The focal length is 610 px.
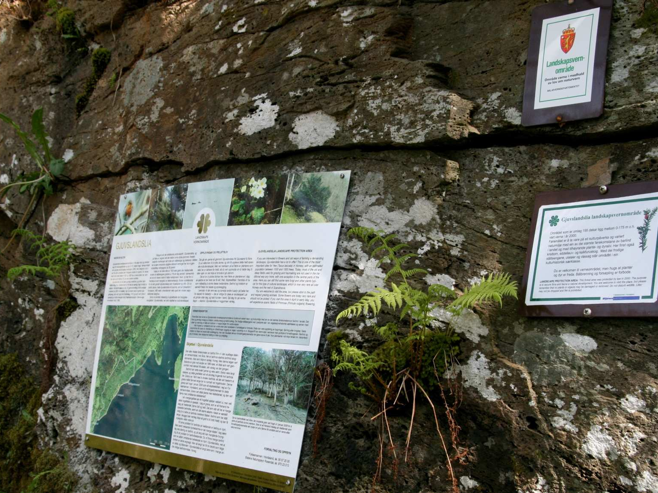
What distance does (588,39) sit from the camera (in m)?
2.45

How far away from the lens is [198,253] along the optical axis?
3.13 metres

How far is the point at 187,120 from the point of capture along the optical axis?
3.54 m

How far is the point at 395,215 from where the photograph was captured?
2704mm

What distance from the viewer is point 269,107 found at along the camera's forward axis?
3.19 meters

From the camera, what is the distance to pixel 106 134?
3928mm

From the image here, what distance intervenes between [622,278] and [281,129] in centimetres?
174

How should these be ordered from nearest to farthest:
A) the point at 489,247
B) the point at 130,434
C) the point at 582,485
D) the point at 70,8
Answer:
1. the point at 582,485
2. the point at 489,247
3. the point at 130,434
4. the point at 70,8

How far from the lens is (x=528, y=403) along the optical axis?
2.22 m

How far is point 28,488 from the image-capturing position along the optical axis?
10.6 feet

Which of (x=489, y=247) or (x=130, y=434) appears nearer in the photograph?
(x=489, y=247)

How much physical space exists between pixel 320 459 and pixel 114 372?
139 cm

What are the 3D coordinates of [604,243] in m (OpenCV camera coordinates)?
(0.99, -0.01, 2.22)

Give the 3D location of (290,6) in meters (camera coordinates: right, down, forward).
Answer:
(-0.21, -1.33, 3.34)

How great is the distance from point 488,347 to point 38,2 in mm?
4278

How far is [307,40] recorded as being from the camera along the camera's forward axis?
320 centimetres

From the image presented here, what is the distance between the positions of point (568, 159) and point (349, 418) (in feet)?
4.49

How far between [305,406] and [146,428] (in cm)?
97

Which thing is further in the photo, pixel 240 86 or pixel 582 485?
pixel 240 86

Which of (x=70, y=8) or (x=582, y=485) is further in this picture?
(x=70, y=8)

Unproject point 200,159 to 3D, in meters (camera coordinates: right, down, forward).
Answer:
(-0.72, -0.49, 3.38)

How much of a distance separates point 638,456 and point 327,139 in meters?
1.83

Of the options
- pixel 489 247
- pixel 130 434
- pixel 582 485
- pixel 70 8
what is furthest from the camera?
pixel 70 8
